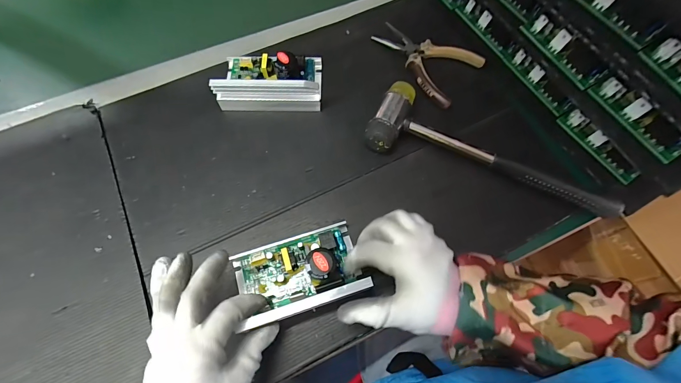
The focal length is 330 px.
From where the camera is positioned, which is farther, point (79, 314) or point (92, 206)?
point (92, 206)

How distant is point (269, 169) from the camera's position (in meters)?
0.401

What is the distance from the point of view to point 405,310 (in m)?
0.277

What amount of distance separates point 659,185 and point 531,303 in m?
0.204

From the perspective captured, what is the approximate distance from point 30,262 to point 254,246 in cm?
23.9

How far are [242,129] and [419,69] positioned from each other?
0.813 feet

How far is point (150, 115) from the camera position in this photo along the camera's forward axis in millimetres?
427

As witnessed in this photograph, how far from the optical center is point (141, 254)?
1.171 feet

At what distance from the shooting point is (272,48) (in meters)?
0.474

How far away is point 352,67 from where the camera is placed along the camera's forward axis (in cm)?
45.8

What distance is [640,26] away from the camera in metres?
0.320

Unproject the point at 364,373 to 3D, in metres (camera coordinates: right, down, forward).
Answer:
(0.041, 0.304, 0.548)

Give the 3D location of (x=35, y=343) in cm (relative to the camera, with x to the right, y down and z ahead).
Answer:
(-30.0, 14.9, 32.2)

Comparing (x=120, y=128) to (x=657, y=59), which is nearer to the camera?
(x=657, y=59)

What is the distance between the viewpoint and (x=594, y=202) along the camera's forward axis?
1.187 feet

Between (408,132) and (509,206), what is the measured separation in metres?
0.148

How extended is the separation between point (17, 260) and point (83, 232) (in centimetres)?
6.8

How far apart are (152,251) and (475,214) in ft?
1.204

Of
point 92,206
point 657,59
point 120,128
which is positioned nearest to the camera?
point 657,59

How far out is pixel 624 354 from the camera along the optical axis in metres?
0.255

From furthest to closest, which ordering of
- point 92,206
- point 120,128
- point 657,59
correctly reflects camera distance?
point 120,128
point 92,206
point 657,59

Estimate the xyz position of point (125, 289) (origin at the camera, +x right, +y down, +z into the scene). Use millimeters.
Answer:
(-226, 103, 346)
